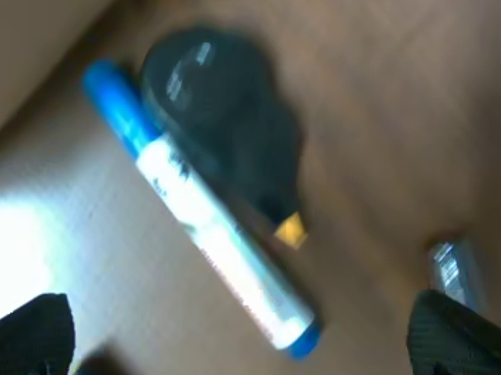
The width across the blue-tipped white marker works out to 16 mm.
The estimated length of the blue-tipped white marker is 140 mm.
